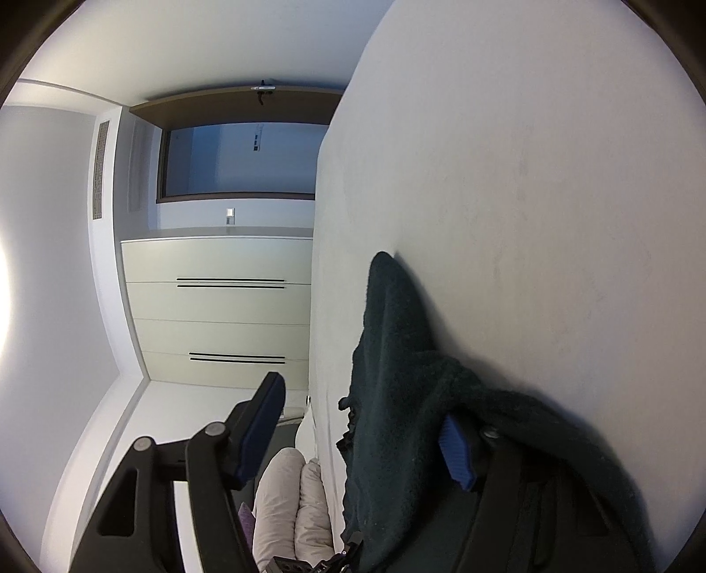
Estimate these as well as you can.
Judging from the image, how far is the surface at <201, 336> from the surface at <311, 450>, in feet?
6.0
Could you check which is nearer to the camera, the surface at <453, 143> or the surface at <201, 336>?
surface at <453, 143>
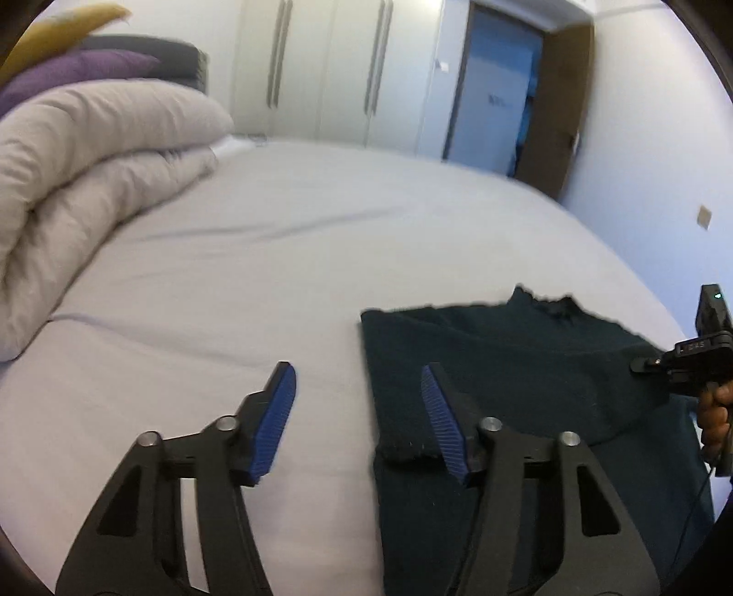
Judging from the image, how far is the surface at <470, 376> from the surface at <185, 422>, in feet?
0.8
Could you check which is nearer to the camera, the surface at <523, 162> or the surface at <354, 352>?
surface at <354, 352>
